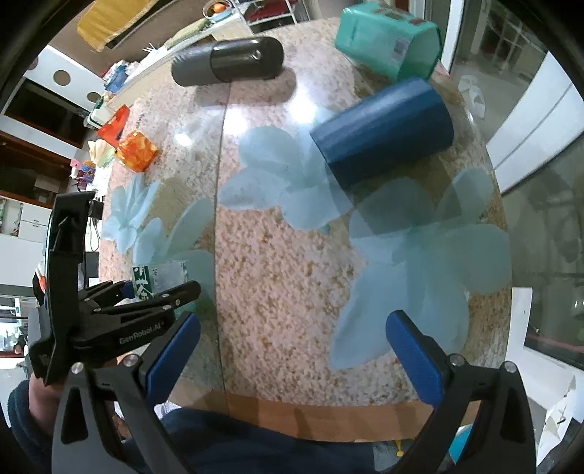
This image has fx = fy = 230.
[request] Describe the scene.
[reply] A wrist or hand-held camera looks down on a speckled brown countertop with pale blue flower-shaped pieces on it. A navy blue object, a dark gray object and a teal object lie toward the far side, with a small orange item at the left. Black gripper fingers show at the bottom, and another black gripper reaches in from the left.
[request] In three-dimensional space, how far apart are the table seen at (277, 277) and the surface at (438, 336) in meters? Number only.
[reply] 0.170
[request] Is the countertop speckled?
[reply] Yes, the countertop has a speckled pattern.
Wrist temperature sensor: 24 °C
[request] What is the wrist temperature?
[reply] The wrist temperature is 24 °C.
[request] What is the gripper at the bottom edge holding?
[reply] Nothing
